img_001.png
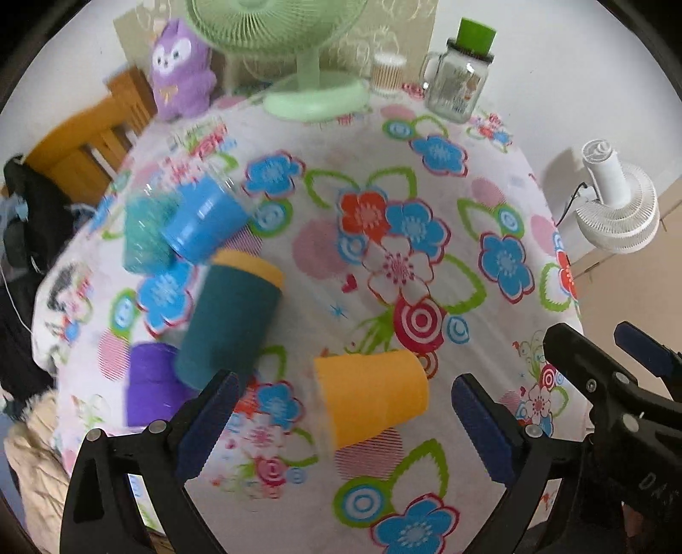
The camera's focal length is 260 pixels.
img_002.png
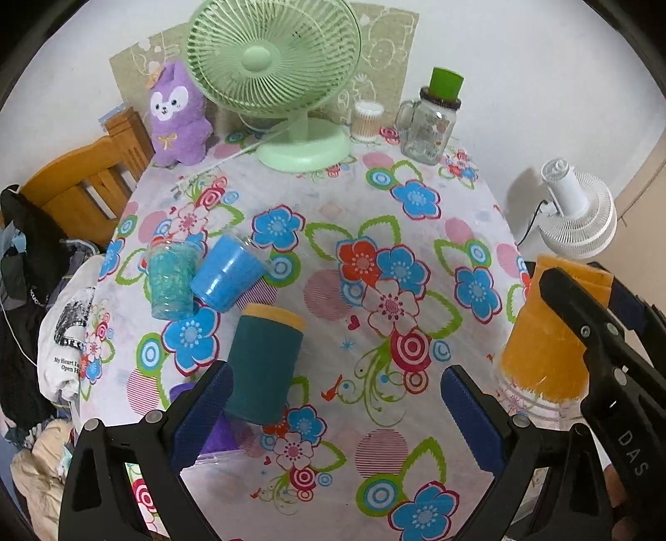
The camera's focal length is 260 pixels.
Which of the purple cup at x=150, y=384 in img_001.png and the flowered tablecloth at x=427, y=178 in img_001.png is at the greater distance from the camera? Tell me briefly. The flowered tablecloth is farther.
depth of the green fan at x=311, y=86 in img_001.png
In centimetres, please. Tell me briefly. Maybe 31.1 centimeters.
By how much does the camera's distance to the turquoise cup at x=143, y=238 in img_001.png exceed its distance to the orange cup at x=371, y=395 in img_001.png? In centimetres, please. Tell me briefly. The turquoise cup at x=143, y=238 in img_001.png is 4.3 centimeters farther back.
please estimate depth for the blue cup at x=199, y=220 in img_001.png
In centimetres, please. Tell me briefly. 19.9 centimeters, roughly.
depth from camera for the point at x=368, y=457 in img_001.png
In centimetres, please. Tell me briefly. The depth is 19.0 centimeters.
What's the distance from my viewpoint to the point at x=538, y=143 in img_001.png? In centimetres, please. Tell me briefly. Roughly 45.1 centimeters.
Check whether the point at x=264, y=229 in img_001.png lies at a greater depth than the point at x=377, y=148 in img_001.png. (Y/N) N.
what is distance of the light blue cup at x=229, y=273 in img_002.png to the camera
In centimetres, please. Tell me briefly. 24.7 centimeters or so.
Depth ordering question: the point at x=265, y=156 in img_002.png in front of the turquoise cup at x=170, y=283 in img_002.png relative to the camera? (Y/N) N.
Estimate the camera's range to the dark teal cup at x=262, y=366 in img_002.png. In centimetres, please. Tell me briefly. Approximately 21.2 centimeters.
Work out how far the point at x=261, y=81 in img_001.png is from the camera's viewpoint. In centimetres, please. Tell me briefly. Somewhere near 36.4 centimeters.
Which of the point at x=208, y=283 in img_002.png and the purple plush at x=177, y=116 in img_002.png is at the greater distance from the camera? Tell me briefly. The purple plush at x=177, y=116 in img_002.png is deeper.
